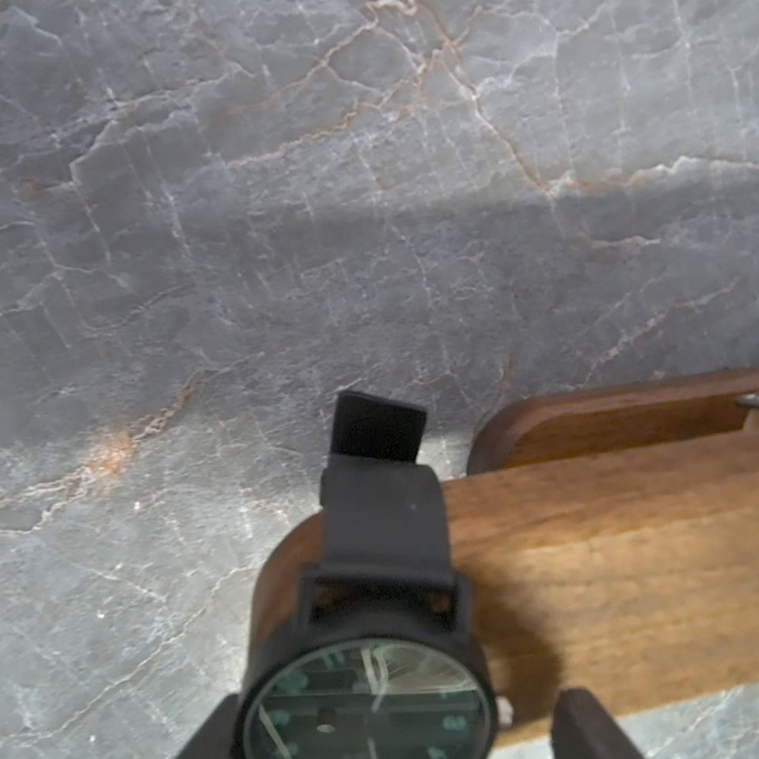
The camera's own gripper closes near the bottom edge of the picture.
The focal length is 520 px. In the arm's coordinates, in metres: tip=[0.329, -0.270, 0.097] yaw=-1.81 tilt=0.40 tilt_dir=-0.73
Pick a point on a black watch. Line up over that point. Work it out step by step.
Black watch: at (369, 726)
Where the gripper would land: (397, 723)
Error right in the image ≈ -0.007 m
Error up in the image ≈ 0.011 m
Image right, in the arm's axes = (cos(yaw), sin(yaw)) = (cos(-1.81), sin(-1.81)) = (-0.237, -0.972)
Image up, in the arm's axes = (-sin(yaw), cos(yaw)) = (0.972, -0.237)
Move = error right × image right + error up × image up = -0.007 × (-0.237, -0.972) + 0.011 × (0.972, -0.237) = (0.012, 0.004) m
New position = tip + move = (0.329, -0.270) + (0.012, 0.004) = (0.341, -0.266) m
Length of the move = √(0.012² + 0.004²) = 0.013 m
Lined up before the move (within 0.02 m)? 0.013 < 0.02, so yes
